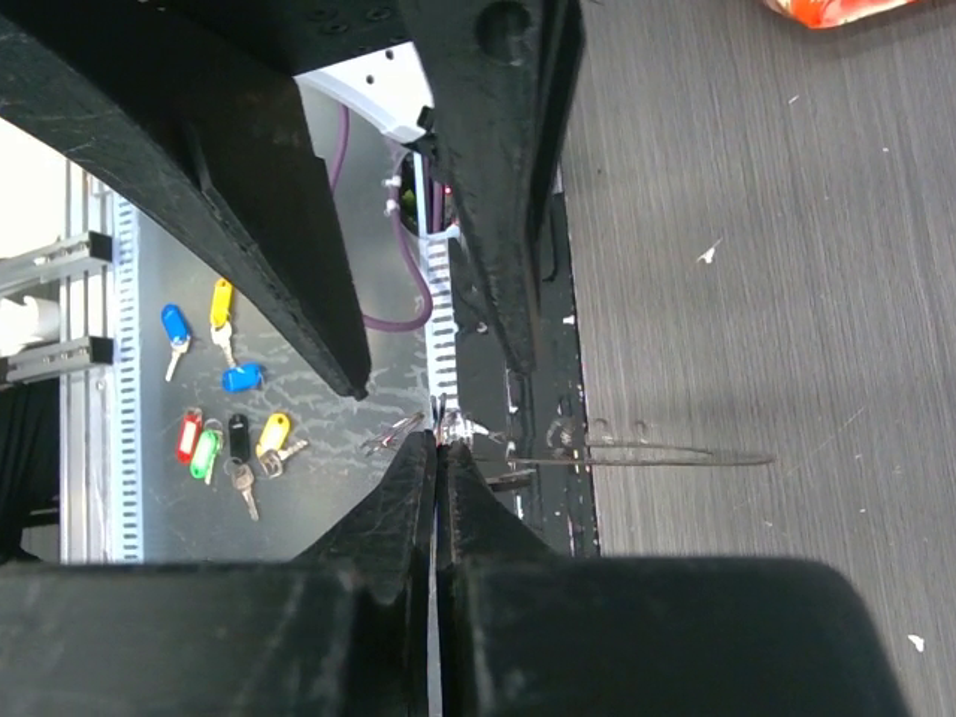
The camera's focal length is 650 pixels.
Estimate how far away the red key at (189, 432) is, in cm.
65.0
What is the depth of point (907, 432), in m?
0.408
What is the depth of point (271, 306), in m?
0.131
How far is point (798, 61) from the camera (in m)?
0.450
